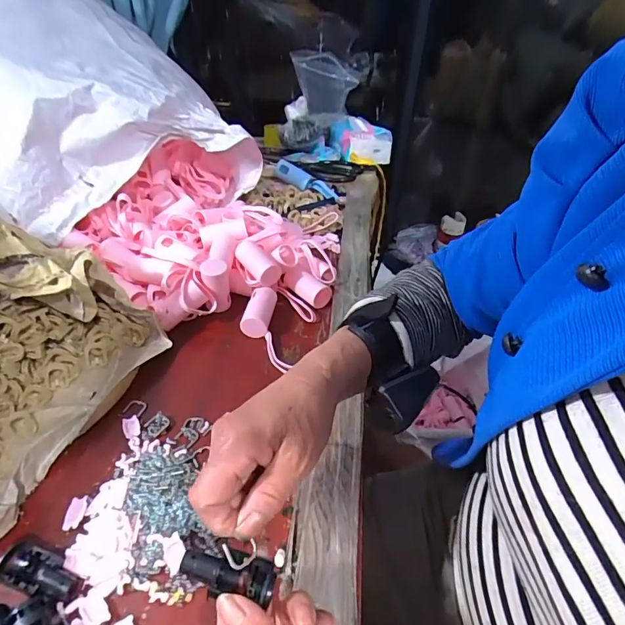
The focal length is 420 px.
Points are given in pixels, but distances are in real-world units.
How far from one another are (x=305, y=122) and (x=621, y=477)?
80.4 cm

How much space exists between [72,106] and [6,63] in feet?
0.300

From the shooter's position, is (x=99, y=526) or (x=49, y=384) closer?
(x=99, y=526)

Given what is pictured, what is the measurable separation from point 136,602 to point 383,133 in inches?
32.01

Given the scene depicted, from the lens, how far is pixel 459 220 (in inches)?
50.92

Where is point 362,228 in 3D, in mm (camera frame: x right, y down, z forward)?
(76, -128, 639)

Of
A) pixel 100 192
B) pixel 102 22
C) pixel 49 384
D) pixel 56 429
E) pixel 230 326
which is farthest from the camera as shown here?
pixel 102 22

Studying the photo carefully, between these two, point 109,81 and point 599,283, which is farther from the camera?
point 109,81

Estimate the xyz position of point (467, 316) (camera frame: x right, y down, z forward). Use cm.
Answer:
(12.5, 0.3, 33.9)

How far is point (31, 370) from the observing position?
425 millimetres

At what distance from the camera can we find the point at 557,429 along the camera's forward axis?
7.61 inches

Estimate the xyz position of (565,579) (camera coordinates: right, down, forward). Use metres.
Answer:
(0.104, 0.110, 0.173)

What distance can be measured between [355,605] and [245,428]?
0.147 metres

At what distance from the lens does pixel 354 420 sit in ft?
1.239

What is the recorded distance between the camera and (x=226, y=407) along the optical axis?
416 millimetres

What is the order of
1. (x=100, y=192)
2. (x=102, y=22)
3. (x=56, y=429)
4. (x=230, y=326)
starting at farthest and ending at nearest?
(x=102, y=22) > (x=100, y=192) > (x=230, y=326) > (x=56, y=429)

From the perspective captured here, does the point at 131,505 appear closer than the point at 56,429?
Yes

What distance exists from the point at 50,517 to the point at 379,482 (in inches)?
12.64

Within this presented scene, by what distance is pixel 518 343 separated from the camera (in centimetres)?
25.3

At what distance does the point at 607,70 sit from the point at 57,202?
58.0cm

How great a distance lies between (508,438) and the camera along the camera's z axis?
0.717 ft

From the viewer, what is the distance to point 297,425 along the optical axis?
247 mm

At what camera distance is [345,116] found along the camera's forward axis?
0.889 metres
